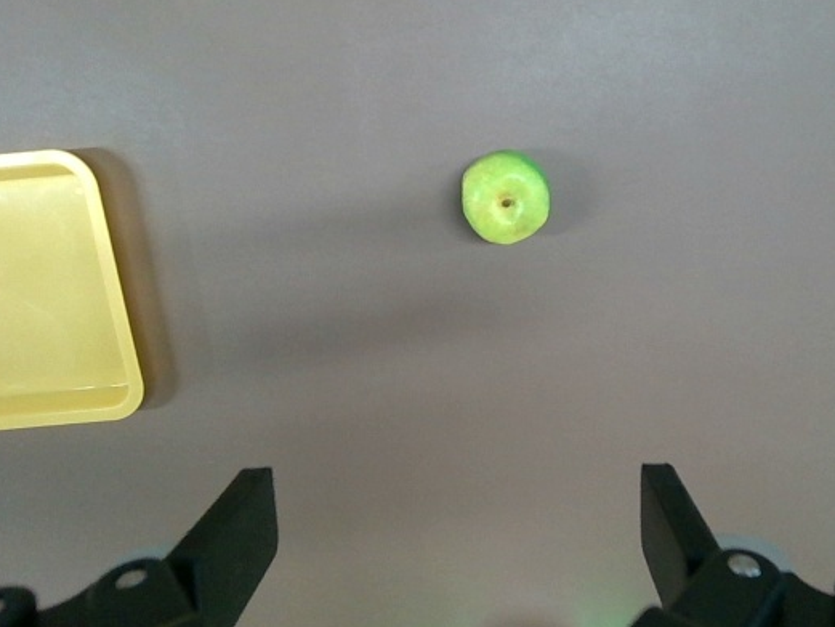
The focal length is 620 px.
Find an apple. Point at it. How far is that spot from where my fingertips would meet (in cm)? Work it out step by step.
Where the fingertips would meet: pixel (458, 477), depth ≈ 16.4 cm
Apple: pixel (504, 183), depth ≈ 50.6 cm
Ahead = object depth - fingertip depth = 50.6 - 16.4 = 34.2 cm
Right of the fingertips ≈ 1.5 cm
Down from the fingertips ≈ -11.5 cm
Distance = sqrt(ahead^2 + right^2 + down^2) = sqrt(34.2^2 + 1.5^2 + (-11.5)^2) = 36.1 cm
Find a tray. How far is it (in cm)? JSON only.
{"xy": [58, 348], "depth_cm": 61.3}
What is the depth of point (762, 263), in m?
0.585
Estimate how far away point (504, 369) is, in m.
0.614
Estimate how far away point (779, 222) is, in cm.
57.6
